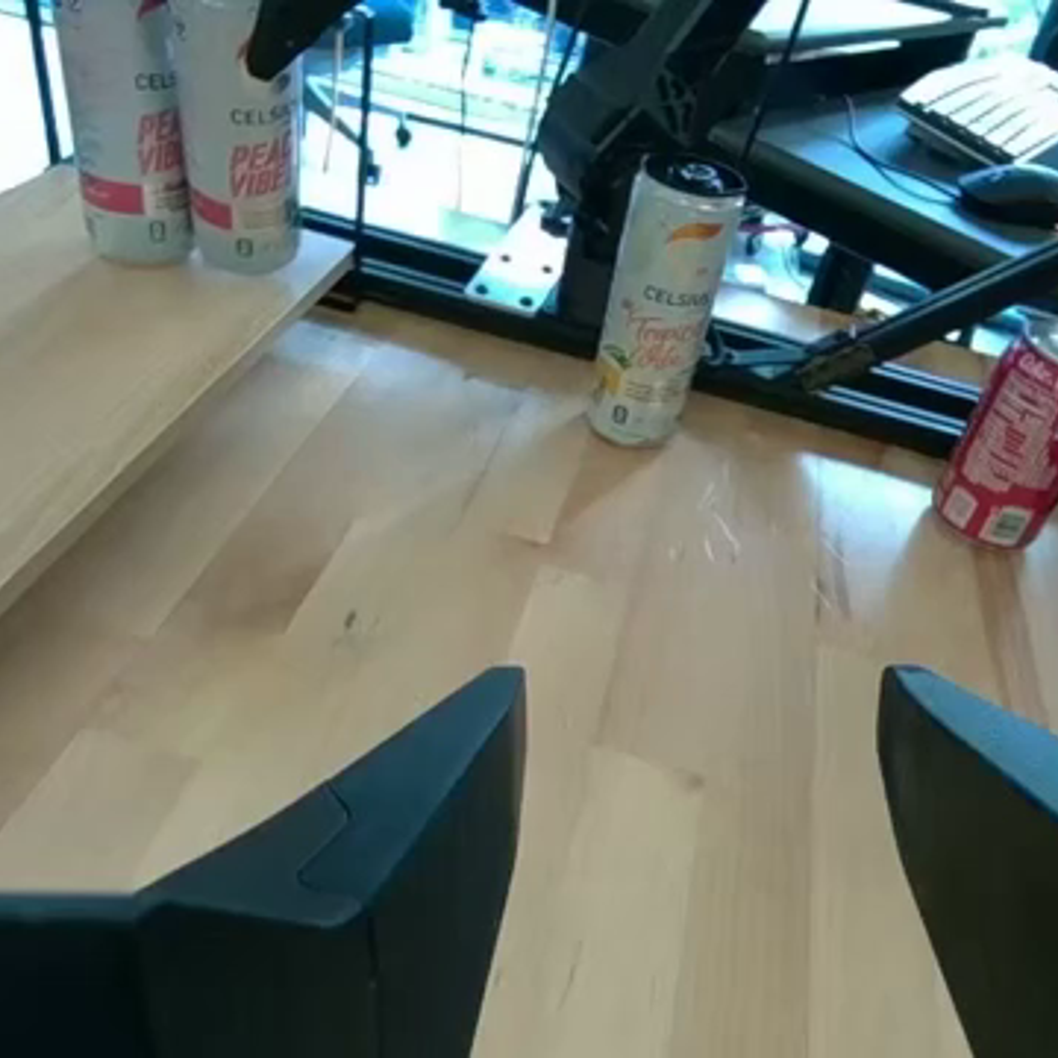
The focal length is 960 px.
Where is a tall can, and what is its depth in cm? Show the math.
Position in the image: (116, 63)
Edges: (74, 137), (178, 123)
Span in the image = √((178 - 74)² + (137 - 123)²) = 105 px
Real span ≈ 5.4 cm
Distance from the camera = focal length × real span / span in the image = 960 × 5.4 / 105 = 49.4 cm
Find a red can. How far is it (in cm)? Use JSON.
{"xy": [1050, 398], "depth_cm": 48.6}
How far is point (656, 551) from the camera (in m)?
0.494
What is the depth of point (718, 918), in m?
0.345
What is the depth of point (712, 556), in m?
0.499
